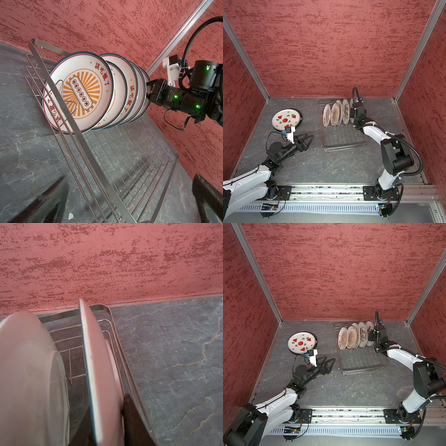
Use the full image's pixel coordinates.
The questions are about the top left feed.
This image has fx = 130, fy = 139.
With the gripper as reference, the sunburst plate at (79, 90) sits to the left.
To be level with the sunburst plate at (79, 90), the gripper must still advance 21.7 cm.
